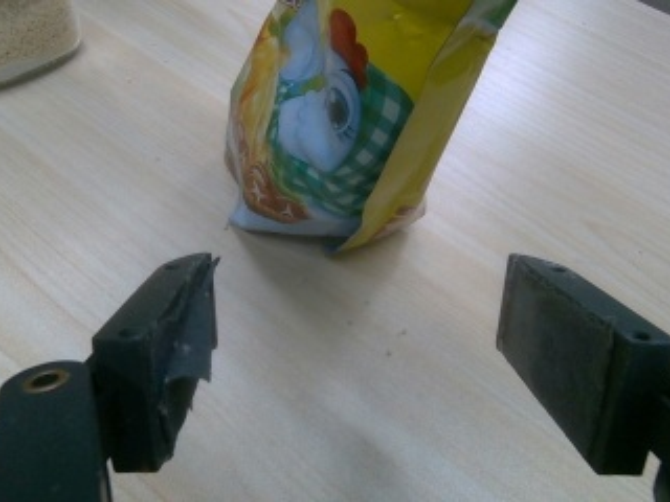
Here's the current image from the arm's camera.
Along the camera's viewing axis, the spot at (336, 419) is 14.4 centimetres out.
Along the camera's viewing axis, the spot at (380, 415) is 14.8 centimetres out.
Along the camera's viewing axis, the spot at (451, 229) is 20.3 centimetres out.
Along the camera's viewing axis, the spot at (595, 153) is 26.3 centimetres out.
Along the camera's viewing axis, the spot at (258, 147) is 14.6 centimetres out.
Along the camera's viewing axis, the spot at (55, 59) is 20.5 centimetres out.
